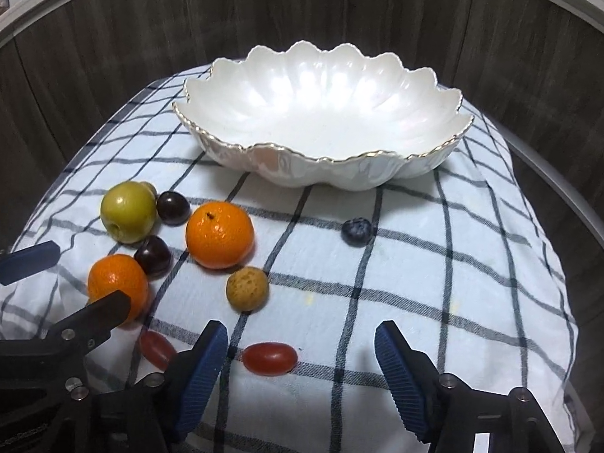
Operator: Does moving the checked cloth at (461, 263) to the image centre require decreasing its x-coordinate?
Robot: yes
Operator: To pass between the small tan fruit at (248, 285) and the green apple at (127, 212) without going around either, which side of the small tan fruit at (248, 285) should the fingers skim past, right or left?
Robot: left
Operator: Suppose a robot drags the green apple a little to the left. Relative to the image, is that toward the centre or away from the centre?
Robot: away from the centre
